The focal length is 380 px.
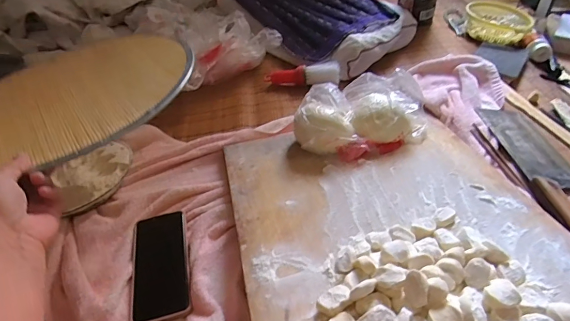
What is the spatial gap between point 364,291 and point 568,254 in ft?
0.808

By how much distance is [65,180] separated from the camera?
62.7 centimetres

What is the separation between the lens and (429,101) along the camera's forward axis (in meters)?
0.720

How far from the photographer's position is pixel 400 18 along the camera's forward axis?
3.020 feet

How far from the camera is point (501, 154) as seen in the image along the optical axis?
619 mm

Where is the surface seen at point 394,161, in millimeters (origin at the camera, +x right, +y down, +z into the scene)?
(172, 2, 603)

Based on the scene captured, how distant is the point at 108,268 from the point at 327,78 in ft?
1.853

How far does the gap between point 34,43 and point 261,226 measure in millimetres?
955

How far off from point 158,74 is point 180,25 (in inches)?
24.86

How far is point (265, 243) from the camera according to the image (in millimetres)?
481

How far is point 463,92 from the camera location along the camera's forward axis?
2.480 feet

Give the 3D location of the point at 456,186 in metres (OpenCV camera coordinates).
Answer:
(0.243, 0.037, 0.543)

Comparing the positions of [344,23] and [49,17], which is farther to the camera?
[49,17]

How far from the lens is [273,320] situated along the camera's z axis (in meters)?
0.395

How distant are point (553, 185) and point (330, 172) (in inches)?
12.47

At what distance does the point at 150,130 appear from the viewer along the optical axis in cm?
73.7

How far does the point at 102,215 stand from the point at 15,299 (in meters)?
0.329

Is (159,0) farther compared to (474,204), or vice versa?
(159,0)

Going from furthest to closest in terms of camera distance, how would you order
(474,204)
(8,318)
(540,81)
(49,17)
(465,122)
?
(49,17)
(540,81)
(465,122)
(474,204)
(8,318)

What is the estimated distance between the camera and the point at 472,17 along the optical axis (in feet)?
3.144

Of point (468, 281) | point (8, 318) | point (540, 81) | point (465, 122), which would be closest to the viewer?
point (8, 318)

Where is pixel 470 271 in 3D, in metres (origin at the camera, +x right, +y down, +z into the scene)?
(0.196, 0.117, 0.406)

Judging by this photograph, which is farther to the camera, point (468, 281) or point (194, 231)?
point (194, 231)
